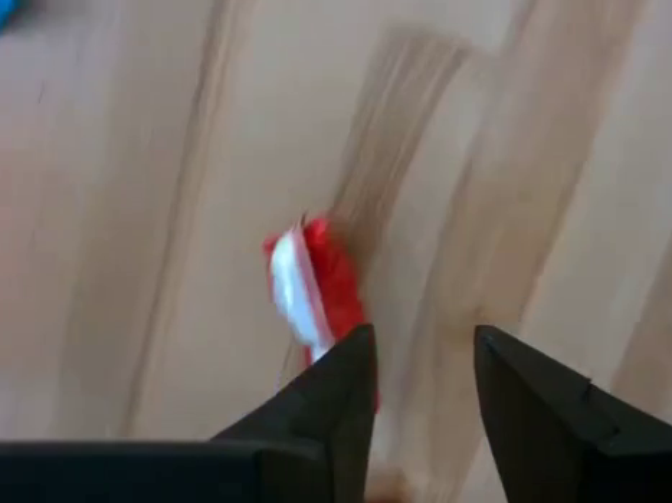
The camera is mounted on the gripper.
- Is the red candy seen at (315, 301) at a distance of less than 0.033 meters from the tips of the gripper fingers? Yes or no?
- no
